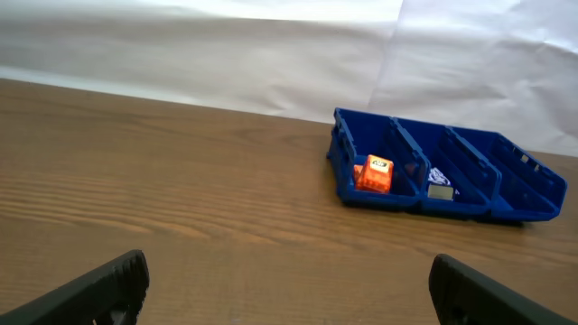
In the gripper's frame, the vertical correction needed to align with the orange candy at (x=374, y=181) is 11.9 centimeters down.
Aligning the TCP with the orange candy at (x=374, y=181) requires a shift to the right.
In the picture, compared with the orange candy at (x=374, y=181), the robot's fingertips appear lower.
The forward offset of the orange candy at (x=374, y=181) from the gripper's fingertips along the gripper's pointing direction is 27.0 centimeters.
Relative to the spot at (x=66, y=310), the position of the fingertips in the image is higher.
